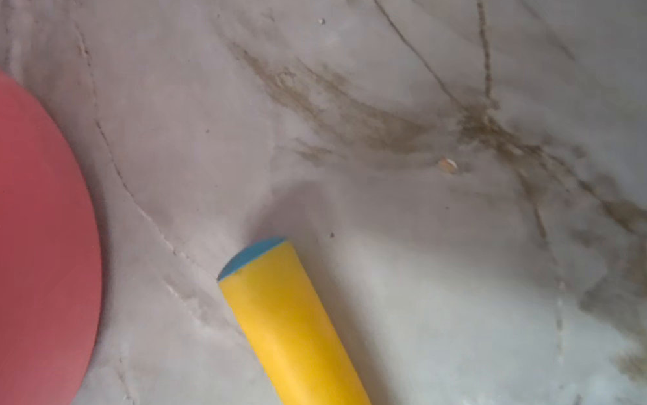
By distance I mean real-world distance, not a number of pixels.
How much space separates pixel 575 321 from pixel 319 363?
7.3 cm

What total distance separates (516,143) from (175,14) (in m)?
0.12

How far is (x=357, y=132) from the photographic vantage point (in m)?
0.14

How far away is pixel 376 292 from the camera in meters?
0.14

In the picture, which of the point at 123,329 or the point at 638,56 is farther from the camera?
the point at 123,329

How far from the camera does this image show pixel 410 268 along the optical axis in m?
0.14

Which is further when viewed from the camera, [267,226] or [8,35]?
[8,35]

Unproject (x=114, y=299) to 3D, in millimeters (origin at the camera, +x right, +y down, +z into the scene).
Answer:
(-80, 34, 166)

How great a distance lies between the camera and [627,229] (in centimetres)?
12.0

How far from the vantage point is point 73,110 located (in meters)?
0.17

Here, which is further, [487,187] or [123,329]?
[123,329]

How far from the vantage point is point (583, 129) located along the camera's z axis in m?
0.12

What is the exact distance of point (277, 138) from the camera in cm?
14.5

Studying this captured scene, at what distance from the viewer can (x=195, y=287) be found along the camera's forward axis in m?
0.16

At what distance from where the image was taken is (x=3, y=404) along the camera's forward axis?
119mm

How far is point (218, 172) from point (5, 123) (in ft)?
0.22

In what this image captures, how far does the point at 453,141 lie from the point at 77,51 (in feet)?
0.47

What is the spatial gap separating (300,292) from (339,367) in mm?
23

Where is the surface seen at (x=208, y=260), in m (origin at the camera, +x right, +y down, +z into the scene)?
(-0.041, 0.019, 0.154)

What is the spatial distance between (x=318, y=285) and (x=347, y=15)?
8.1 cm

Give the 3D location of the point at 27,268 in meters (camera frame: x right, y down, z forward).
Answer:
(-0.085, 0.018, 0.124)

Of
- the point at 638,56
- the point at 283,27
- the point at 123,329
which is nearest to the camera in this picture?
the point at 638,56

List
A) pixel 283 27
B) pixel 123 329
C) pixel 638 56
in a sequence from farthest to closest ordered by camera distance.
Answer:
1. pixel 123 329
2. pixel 283 27
3. pixel 638 56
